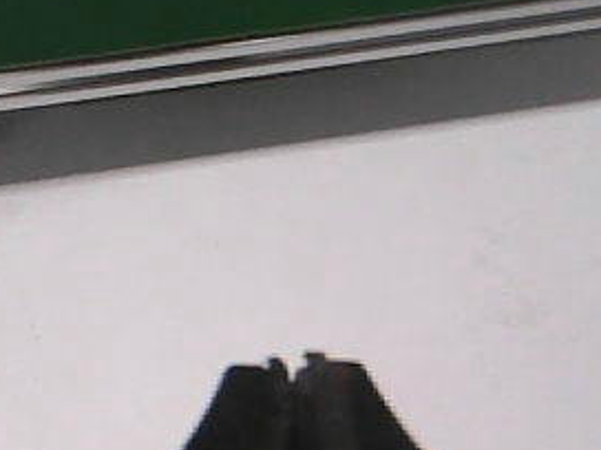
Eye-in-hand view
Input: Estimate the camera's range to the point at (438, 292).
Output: ~36.9 cm
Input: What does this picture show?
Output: It shows a dark gripper over a plain white surface, with a grey strip, a metallic edge and a green area beyond it.
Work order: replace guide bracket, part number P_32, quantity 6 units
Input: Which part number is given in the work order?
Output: The part number in the work order is P_32.
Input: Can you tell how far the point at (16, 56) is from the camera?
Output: ~31.9 cm
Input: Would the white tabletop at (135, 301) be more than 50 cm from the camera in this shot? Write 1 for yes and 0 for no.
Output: 0
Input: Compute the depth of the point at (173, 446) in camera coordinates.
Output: ~34.4 cm
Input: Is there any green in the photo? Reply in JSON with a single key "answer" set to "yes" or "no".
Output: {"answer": "yes"}
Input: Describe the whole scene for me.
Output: A dark gripper with its jaws close together pokes in from the bottom edge, above a mostly bare white surface with a few faint marks. Past the white surface there is a grey band, then a shiny light-coloured rail, and a green area along the top. The bands slope slightly upward to the right, and the picture is a little blurry.
